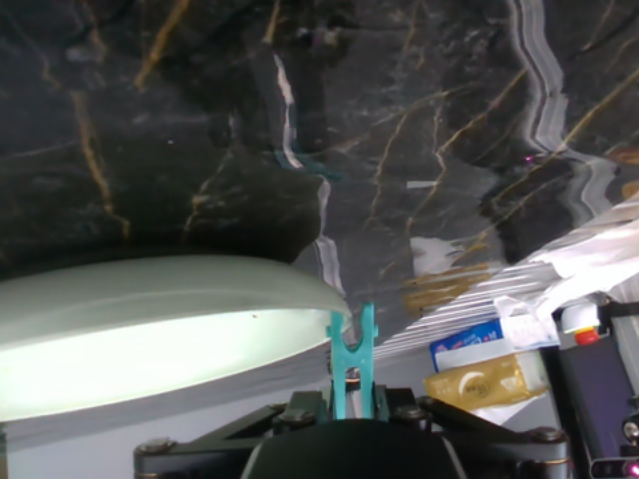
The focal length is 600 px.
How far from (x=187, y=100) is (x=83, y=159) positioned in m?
0.033

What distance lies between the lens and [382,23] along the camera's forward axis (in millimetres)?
121

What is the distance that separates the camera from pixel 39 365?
0.306 meters

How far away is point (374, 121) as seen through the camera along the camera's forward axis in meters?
0.161

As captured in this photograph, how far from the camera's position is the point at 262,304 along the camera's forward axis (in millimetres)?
200

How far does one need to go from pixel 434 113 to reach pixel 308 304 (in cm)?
8.1

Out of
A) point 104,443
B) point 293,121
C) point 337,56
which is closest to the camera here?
point 337,56

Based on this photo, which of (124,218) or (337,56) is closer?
(337,56)

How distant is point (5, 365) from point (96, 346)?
4.0cm

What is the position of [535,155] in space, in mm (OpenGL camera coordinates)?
(78, 30, -211)

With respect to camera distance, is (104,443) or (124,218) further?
(104,443)

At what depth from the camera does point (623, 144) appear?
0.725 feet

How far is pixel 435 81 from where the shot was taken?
14.7 centimetres

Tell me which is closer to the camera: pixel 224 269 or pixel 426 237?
pixel 224 269

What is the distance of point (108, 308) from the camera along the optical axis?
7.00 inches

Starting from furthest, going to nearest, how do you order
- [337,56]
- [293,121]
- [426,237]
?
[426,237] → [293,121] → [337,56]

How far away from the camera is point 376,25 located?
0.399 ft

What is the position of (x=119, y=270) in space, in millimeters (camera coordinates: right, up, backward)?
(-61, -10, -190)

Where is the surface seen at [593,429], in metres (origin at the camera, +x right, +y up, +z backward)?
(0.341, -0.236, -0.732)

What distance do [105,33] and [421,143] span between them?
0.099m

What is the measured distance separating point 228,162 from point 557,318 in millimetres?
723

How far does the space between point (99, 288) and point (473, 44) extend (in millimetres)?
124

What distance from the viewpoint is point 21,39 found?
0.106 metres
